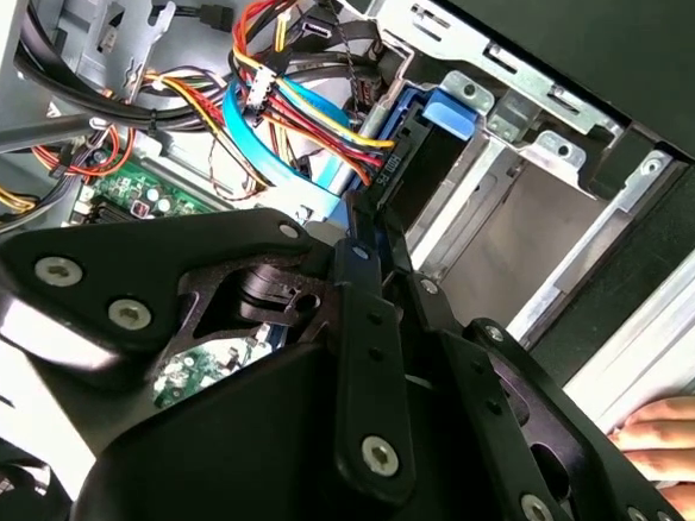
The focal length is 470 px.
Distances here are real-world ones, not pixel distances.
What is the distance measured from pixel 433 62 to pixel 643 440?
1.114 feet

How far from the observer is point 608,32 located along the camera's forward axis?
12.6 cm

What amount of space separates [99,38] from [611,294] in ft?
0.87

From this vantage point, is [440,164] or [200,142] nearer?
[440,164]

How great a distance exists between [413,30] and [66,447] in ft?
0.42

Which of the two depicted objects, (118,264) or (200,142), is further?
(200,142)

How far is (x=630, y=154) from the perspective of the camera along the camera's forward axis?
0.463 feet

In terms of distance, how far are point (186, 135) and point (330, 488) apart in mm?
293

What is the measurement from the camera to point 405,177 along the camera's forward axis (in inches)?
6.41

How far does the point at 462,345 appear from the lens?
10.1cm

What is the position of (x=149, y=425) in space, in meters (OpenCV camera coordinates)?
(-0.027, 0.023, 0.063)

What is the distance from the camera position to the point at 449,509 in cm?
7.1

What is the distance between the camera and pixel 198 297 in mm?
92

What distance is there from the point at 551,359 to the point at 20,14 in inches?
8.20

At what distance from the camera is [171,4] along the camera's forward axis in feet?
0.77

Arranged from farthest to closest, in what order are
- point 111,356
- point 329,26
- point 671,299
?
1. point 671,299
2. point 329,26
3. point 111,356

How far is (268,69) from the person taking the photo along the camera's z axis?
14.1 centimetres

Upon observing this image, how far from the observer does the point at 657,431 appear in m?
0.35

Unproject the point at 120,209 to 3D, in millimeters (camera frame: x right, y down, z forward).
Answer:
(-156, -35, 318)

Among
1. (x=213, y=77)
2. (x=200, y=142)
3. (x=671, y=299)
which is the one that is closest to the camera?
(x=213, y=77)

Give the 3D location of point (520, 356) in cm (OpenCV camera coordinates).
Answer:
(4.3, 2.4, 11.7)
